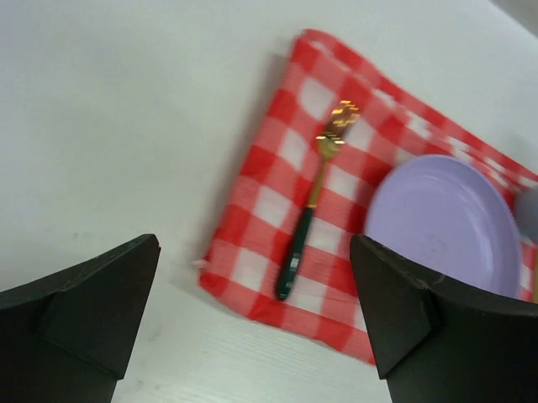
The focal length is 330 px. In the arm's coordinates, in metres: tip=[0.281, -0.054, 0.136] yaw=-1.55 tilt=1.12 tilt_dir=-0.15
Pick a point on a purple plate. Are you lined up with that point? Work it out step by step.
Purple plate: pixel (435, 211)
Going straight down, the gripper lands at: (218, 253)
Gap right in the picture ≈ 0.233 m
Gap up in the picture ≈ 0.047 m
Picture right, in the arm's axes = (cos(yaw), sin(yaw)) = (cos(-1.55), sin(-1.55)) = (0.021, -1.000)
Picture up, in the arm's axes = (-sin(yaw), cos(yaw)) = (1.000, 0.021)
Move = gap right × picture right + gap up × picture up = 0.233 × (0.021, -1.000) + 0.047 × (1.000, 0.021) = (0.052, -0.232) m
New position = tip + move = (0.281, -0.054) + (0.052, -0.232) = (0.333, -0.286) m
Length of the move = √(0.052² + (-0.232)²) = 0.238 m
Lined up (within 0.02 m)? 0.238 ≥ 0.02, so no
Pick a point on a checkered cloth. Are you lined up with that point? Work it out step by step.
Checkered cloth: pixel (397, 129)
Going straight down, the gripper lands at: (218, 253)
Gap right in the picture ≈ 0.186 m
Gap up in the picture ≈ 0.131 m
Picture right, in the arm's axes = (cos(yaw), sin(yaw)) = (cos(-1.55), sin(-1.55)) = (0.021, -1.000)
Picture up, in the arm's axes = (-sin(yaw), cos(yaw)) = (1.000, 0.021)
Move = gap right × picture right + gap up × picture up = 0.186 × (0.021, -1.000) + 0.131 × (1.000, 0.021) = (0.135, -0.183) m
New position = tip + move = (0.281, -0.054) + (0.135, -0.183) = (0.416, -0.237) m
Length of the move = √(0.135² + (-0.183)²) = 0.227 m
Lined up (within 0.02 m)? 0.227 ≥ 0.02, so no
